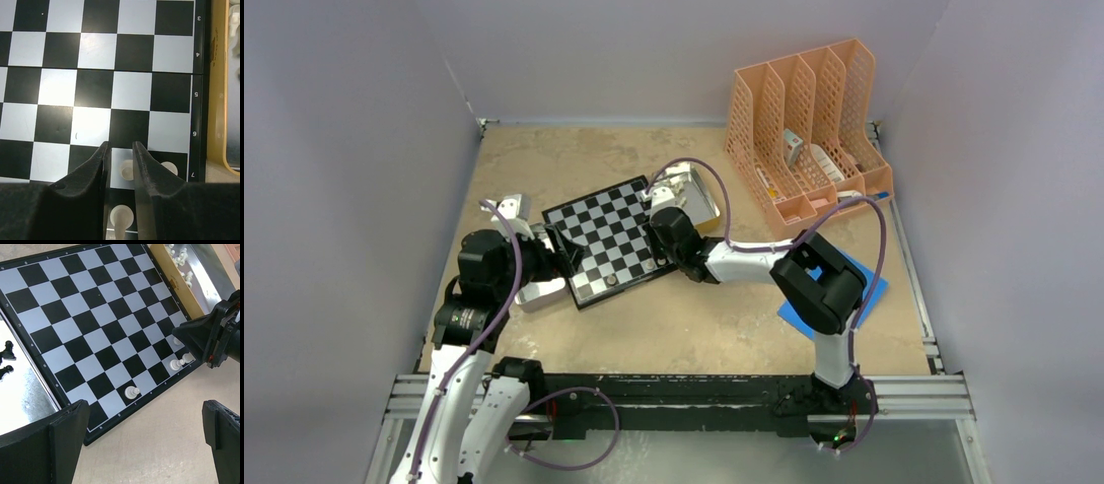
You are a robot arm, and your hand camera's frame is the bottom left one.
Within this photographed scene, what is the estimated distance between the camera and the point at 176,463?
35.9cm

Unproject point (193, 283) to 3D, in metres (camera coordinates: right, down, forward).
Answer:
(0.157, -0.173, 0.453)

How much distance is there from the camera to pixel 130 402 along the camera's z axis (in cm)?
34.4

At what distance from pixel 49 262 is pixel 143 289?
15.4 centimetres

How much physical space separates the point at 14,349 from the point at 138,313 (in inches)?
7.69

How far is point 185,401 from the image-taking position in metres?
0.390

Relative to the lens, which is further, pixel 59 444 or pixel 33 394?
pixel 33 394

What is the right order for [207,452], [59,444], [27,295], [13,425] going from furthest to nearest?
[207,452] → [27,295] → [13,425] → [59,444]

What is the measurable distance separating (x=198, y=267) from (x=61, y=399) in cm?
39.1

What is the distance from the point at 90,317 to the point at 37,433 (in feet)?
0.937

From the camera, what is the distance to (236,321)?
247 millimetres

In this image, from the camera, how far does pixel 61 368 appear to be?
1.083ft

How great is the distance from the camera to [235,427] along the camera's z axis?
87mm

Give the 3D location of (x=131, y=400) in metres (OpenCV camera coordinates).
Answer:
(0.019, 0.057, 0.346)

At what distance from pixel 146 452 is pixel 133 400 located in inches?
3.49

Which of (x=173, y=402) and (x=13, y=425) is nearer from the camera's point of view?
(x=13, y=425)

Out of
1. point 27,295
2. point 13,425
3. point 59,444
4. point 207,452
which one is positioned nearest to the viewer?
point 59,444

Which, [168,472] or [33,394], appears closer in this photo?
[33,394]

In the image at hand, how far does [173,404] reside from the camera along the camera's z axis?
1.253 feet

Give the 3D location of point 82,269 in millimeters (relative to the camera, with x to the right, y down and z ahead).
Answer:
(-58, -153, 375)

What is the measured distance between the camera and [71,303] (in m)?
0.356

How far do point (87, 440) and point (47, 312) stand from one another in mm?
192

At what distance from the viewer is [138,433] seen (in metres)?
0.354
